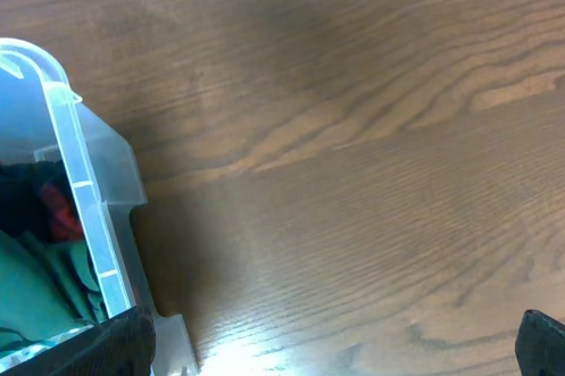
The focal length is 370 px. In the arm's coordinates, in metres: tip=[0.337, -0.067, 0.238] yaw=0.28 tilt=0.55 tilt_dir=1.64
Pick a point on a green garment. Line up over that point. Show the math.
Green garment: at (35, 284)
Going straight down, the gripper lands at: (301, 268)
Gap right in the picture ≈ -0.140 m
Gap up in the picture ≈ 0.003 m
Picture right, in the arm's axes = (cos(yaw), sin(yaw)) = (cos(0.28), sin(0.28)) = (0.961, 0.276)
Picture up, in the arm's axes = (-sin(yaw), cos(yaw)) = (-0.276, 0.961)
Move = gap right × picture right + gap up × picture up = -0.140 × (0.961, 0.276) + 0.003 × (-0.276, 0.961) = (-0.135, -0.036) m
New position = tip + move = (0.337, -0.067) + (-0.135, -0.036) = (0.202, -0.103) m
Distance to move = √((-0.135)² + (-0.036)²) = 0.140 m
Lined up already (within 0.02 m)? 0.140 ≥ 0.02, so no
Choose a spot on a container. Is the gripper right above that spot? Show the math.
Container: at (35, 124)
Going straight down, the gripper lands at: (301, 268)
Gap right in the picture ≈ -0.195 m
Gap up in the picture ≈ 0.108 m
Picture right, in the arm's axes = (cos(yaw), sin(yaw)) = (cos(0.28), sin(0.28)) = (0.961, 0.276)
Picture up, in the arm's axes = (-sin(yaw), cos(yaw)) = (-0.276, 0.961)
Move = gap right × picture right + gap up × picture up = -0.195 × (0.961, 0.276) + 0.108 × (-0.276, 0.961) = (-0.217, 0.050) m
New position = tip + move = (0.337, -0.067) + (-0.217, 0.050) = (0.120, -0.017) m
Distance to move = √((-0.217)² + 0.050²) = 0.223 m
Lined up (within 0.02 m)? 0.223 ≥ 0.02, so no
